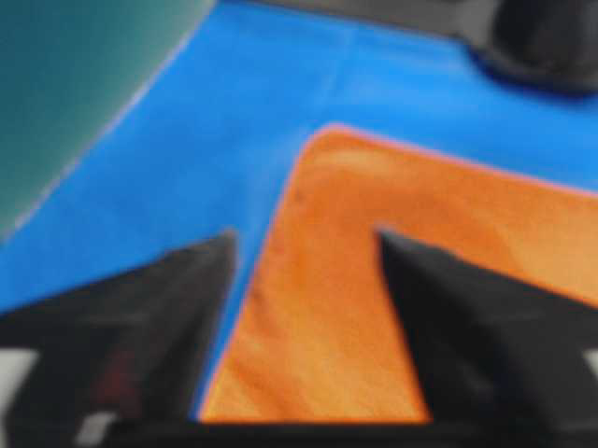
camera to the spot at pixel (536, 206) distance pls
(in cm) 45.6
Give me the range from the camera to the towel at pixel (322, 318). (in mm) 379
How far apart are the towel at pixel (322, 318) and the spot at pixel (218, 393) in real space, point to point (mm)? 82
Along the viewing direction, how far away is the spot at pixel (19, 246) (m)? 0.413
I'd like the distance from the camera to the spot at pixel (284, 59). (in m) 0.585
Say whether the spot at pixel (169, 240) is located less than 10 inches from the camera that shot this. No.
